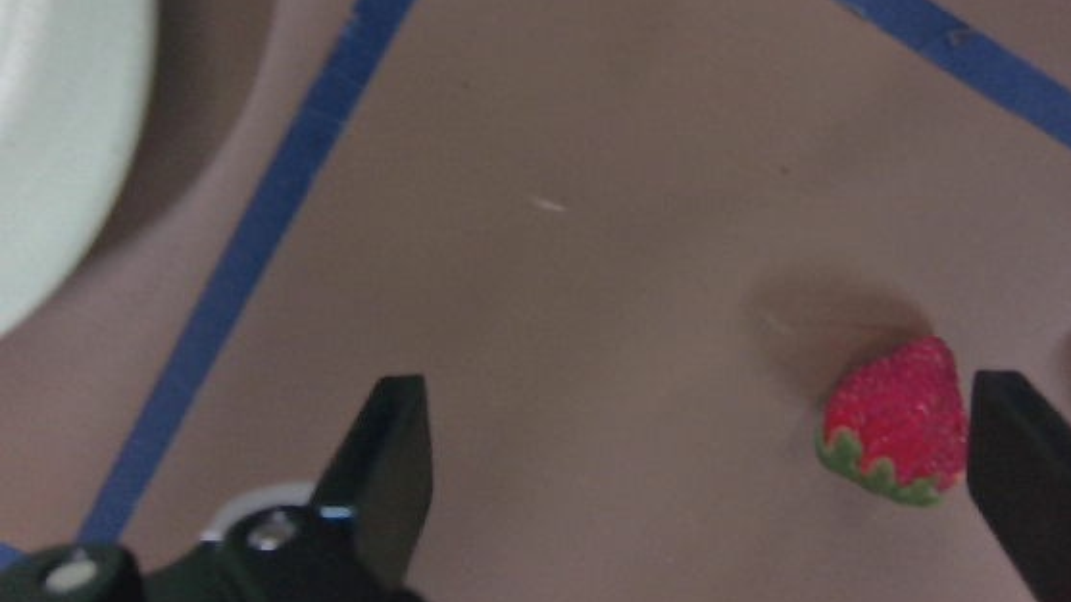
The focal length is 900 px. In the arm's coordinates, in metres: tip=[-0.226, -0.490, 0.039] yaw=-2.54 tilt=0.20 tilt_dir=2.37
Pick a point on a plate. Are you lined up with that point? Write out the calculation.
Plate: pixel (58, 104)
Spot straight below the gripper: (677, 273)
Error right in the image: about -0.121 m
Error up in the image: about 0.045 m
Image right, in the arm's axes = (cos(yaw), sin(yaw)) = (cos(-2.54), sin(-2.54)) = (-0.824, -0.566)
Image up, in the arm's axes = (-sin(yaw), cos(yaw)) = (0.566, -0.824)
Move = error right * image right + error up * image up = -0.121 * (-0.824, -0.566) + 0.045 * (0.566, -0.824) = (0.125, 0.031) m
New position = tip + move = (-0.226, -0.490) + (0.125, 0.031) = (-0.101, -0.459) m
Length of the move = sqrt(0.125^2 + 0.031^2) = 0.129 m
Lined up (within 0.02 m)? 0.129 >= 0.02, so no
